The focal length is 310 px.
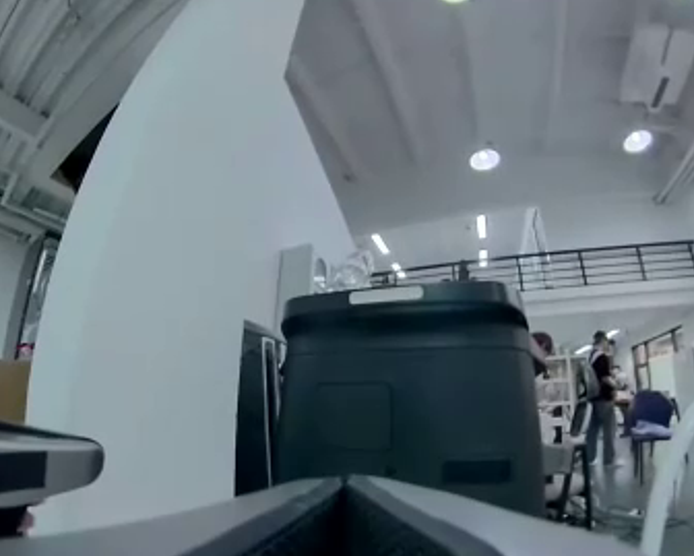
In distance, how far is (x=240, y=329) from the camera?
18.80 inches

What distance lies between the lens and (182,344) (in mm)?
373

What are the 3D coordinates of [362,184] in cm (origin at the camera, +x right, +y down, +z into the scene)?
(29.9, -182.3, 606.5)

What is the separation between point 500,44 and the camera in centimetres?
351.3

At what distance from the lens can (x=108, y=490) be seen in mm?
233

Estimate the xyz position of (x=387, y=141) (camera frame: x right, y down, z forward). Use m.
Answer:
(0.686, -2.371, 5.258)

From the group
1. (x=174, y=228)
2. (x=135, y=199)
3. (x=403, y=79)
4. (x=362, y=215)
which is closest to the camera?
(x=135, y=199)

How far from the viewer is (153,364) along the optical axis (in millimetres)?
328

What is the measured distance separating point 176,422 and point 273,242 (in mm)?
1705

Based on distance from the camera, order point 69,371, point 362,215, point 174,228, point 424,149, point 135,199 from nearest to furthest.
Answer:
point 69,371, point 135,199, point 174,228, point 424,149, point 362,215

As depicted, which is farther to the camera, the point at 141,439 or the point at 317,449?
the point at 317,449

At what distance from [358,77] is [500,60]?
6.642 ft

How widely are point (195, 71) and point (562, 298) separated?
588.9cm

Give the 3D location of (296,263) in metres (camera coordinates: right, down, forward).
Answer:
(-0.329, -0.097, 2.029)

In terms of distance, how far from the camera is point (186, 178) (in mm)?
422

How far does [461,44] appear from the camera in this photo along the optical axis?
3648mm

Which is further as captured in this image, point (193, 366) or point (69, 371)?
point (193, 366)

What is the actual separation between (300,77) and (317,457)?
515.2cm

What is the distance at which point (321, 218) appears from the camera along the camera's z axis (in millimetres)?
2749

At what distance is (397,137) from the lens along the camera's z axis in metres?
5.163

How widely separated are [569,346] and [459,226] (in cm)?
304.6

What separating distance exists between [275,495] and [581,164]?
660.3 cm

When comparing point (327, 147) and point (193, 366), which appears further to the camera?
point (327, 147)
